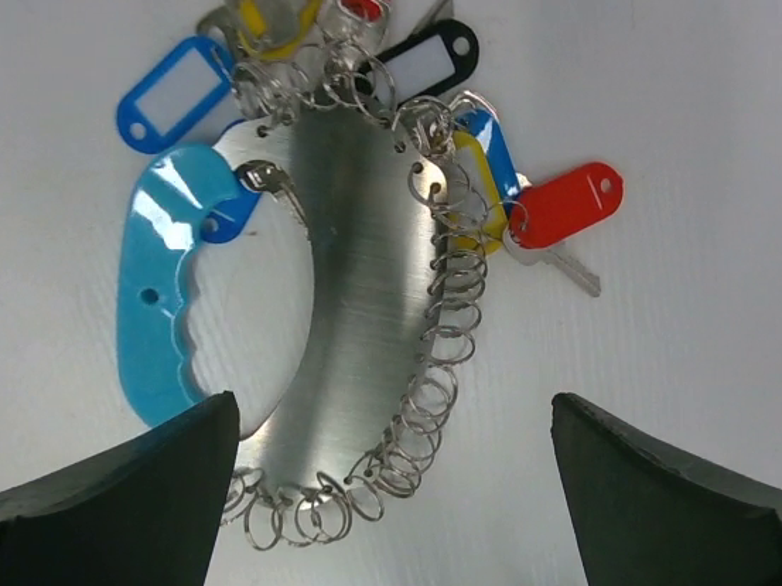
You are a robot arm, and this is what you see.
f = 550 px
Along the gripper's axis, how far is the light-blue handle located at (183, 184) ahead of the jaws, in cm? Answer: Close to 8.6 centimeters.
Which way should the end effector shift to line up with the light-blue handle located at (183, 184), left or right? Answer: Left, I think.
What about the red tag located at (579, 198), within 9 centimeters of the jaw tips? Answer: no
